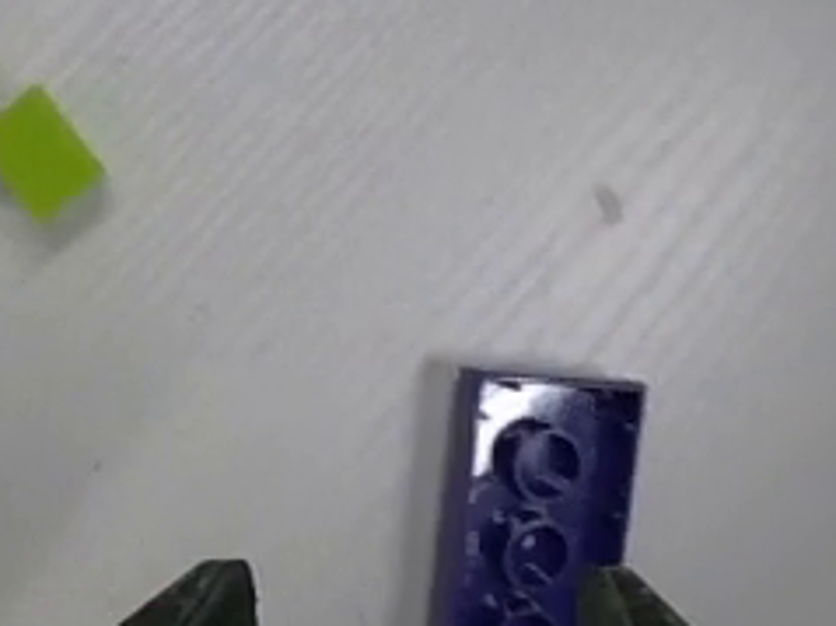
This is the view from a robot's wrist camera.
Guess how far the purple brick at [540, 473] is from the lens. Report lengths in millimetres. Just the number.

239

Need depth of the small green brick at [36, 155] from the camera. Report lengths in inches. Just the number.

8

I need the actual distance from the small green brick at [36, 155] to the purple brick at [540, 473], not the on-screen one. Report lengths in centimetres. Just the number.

10

